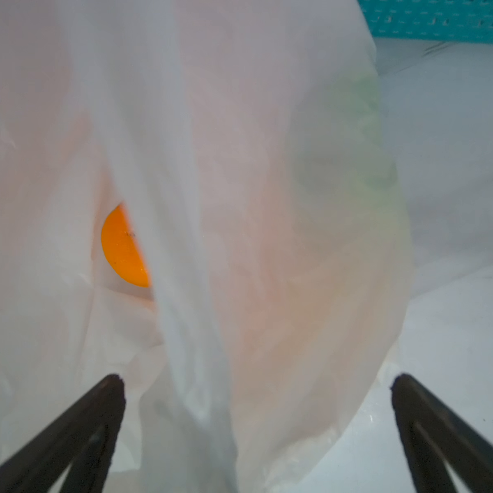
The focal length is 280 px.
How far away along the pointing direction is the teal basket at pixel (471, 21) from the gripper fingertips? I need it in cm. 17.7
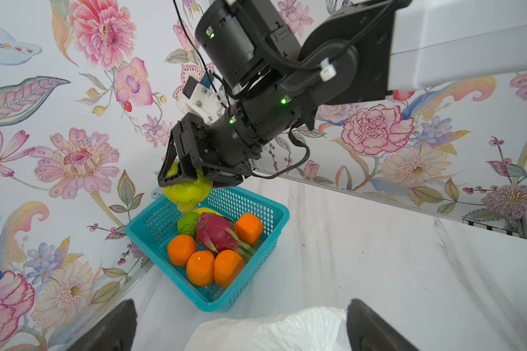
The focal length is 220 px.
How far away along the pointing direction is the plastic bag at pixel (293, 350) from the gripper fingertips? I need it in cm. 4.2
